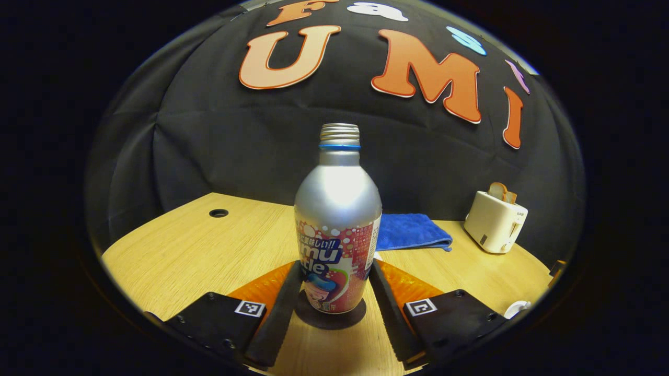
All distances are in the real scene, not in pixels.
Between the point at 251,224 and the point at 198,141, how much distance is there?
1.161 ft

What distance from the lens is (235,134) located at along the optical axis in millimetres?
373

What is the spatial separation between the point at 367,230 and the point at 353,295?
0.248 feet

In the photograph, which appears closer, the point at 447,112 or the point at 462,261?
the point at 462,261

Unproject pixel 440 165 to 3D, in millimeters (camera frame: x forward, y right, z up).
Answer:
(393, 301, 81)

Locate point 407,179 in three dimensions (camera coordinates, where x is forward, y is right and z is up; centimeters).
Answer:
(41.7, 20.1, 3.7)

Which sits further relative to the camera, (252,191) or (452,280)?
(252,191)

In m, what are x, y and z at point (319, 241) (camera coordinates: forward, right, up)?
(0.095, -0.008, -0.034)

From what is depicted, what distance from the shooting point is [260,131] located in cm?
37.1

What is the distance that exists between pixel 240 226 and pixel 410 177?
0.442 meters

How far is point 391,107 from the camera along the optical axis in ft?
1.100

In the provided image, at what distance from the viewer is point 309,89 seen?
32.6 centimetres

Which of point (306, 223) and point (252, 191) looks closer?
point (306, 223)

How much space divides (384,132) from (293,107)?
0.229 meters

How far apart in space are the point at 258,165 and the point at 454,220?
67.9 centimetres

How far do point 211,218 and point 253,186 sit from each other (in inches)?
6.39

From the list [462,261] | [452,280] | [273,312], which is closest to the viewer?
[273,312]

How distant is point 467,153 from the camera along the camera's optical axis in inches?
14.16

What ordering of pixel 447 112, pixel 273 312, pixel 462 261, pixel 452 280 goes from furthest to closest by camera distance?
pixel 447 112, pixel 462 261, pixel 452 280, pixel 273 312

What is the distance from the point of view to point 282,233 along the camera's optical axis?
0.328 m

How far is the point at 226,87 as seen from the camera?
319 mm

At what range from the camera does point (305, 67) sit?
30.2 cm

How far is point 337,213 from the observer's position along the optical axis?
0.291 feet
